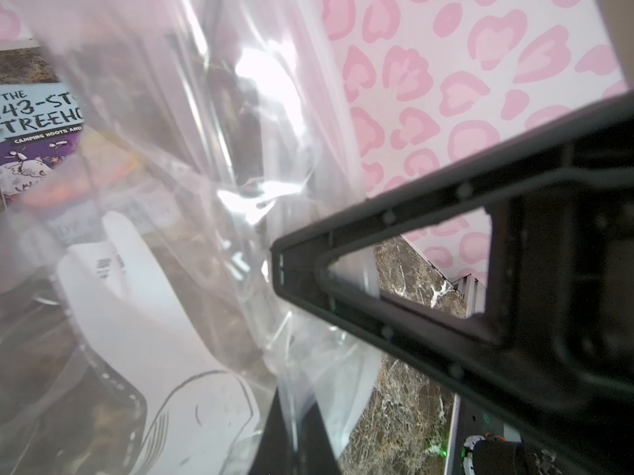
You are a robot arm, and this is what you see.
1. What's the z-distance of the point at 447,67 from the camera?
42.5 cm.
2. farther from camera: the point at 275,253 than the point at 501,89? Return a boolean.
False
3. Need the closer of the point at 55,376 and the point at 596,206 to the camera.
The point at 596,206.
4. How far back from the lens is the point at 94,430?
18.8 cm.
